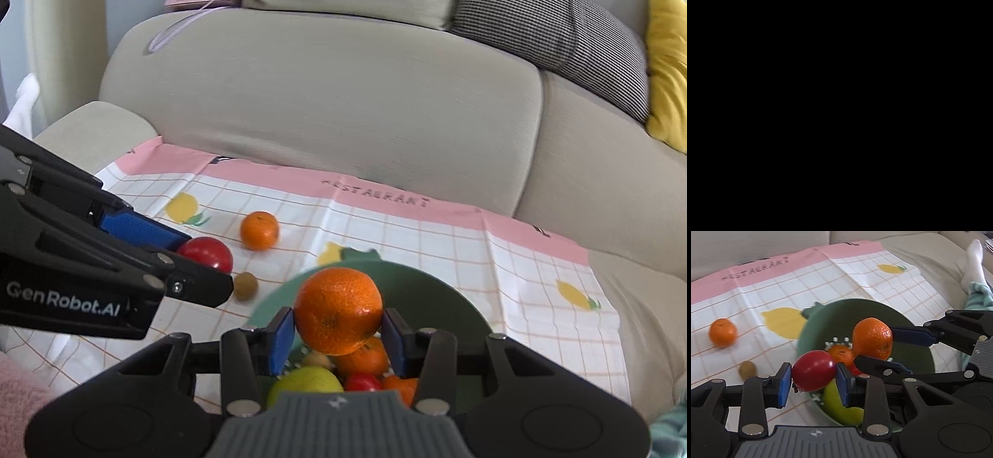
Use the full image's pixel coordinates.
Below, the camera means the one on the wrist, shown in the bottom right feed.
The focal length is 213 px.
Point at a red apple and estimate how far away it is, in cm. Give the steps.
Pixel: (813, 370)
Endpoints: (804, 354), (823, 387)
Size in the image = sqrt((823 - 804)**2 + (387 - 354)**2) = 38 px
True size ~ 2.7 cm
Distance from the camera = focal length * true size / size in the image = 213 * 2.7 / 38 = 15.1 cm
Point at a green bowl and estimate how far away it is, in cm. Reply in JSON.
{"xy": [902, 320], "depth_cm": 31.1}
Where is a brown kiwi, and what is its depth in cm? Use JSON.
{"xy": [747, 368], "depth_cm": 28.3}
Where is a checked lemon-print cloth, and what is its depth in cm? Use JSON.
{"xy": [700, 368], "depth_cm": 28.9}
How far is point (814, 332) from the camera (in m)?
0.301
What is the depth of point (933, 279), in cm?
54.7
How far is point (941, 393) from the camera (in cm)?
7.8
